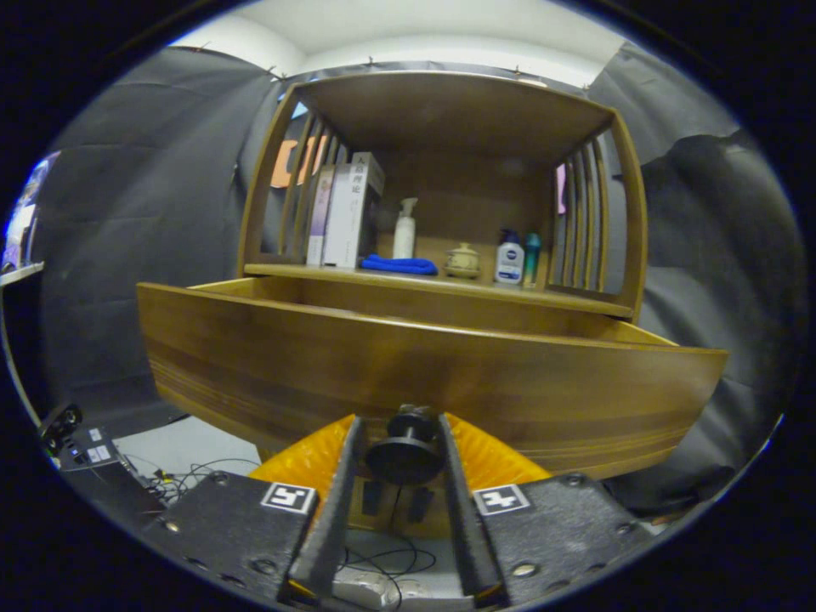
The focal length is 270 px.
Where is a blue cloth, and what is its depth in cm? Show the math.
Pixel: (412, 266)
Edges: (362, 261), (436, 268)
Size in the image = √((436 − 362)² + (268 − 261)²) = 74 px
Actual size ≈ 13.9 cm
Distance = focal length × actual size / size in the image = 270 × 13.9 / 74 = 50.7 cm
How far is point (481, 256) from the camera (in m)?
0.623
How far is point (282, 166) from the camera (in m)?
0.945
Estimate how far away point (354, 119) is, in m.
0.432
